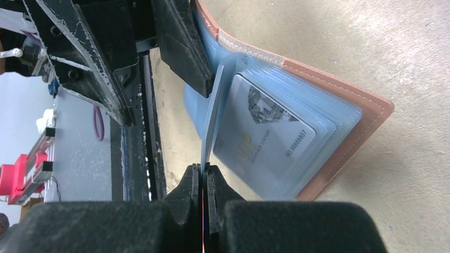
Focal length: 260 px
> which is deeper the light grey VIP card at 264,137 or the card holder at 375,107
the light grey VIP card
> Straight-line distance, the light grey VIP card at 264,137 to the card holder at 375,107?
about 0.057 m
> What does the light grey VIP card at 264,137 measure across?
about 0.050 m
